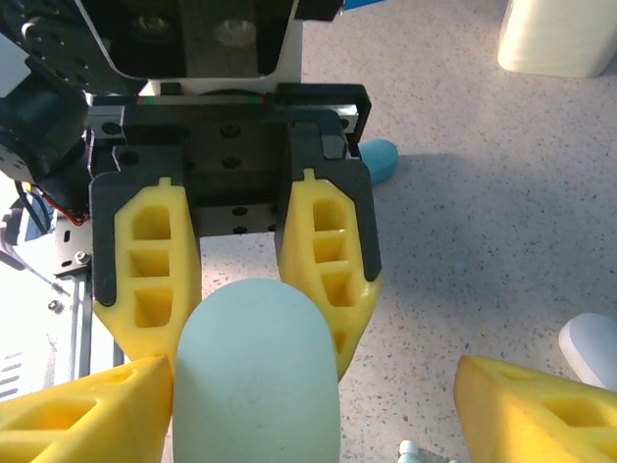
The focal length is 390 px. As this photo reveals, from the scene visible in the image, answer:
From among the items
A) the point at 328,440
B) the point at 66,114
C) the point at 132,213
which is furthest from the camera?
the point at 66,114

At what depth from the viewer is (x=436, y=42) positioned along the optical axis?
52.4 centimetres

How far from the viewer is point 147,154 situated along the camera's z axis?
122mm

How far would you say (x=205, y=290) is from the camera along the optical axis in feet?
1.155

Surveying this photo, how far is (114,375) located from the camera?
0.263 feet

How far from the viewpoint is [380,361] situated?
0.301 metres

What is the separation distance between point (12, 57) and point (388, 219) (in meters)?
0.334

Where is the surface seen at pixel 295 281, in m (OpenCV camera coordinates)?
(-0.004, 0.016, 0.127)

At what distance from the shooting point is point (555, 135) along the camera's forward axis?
40.8 cm

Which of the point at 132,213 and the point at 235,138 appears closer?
the point at 132,213

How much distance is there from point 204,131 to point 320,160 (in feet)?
0.132

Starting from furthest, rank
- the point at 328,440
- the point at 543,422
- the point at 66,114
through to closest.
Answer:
the point at 66,114 > the point at 328,440 > the point at 543,422

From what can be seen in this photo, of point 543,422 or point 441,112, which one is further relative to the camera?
point 441,112

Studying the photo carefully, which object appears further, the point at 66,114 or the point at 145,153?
the point at 66,114

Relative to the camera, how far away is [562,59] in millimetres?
439

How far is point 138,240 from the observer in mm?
111

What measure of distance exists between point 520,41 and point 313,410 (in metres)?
0.502

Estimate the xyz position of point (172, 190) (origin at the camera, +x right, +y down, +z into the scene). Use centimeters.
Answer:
(-4.2, -1.2, 11.8)

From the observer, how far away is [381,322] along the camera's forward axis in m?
0.318

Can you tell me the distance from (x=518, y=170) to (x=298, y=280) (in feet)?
1.153

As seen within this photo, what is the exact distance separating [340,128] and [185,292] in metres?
0.078

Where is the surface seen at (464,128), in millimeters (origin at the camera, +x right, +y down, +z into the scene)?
(175, -115, 429)

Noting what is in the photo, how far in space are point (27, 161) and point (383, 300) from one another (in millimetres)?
322
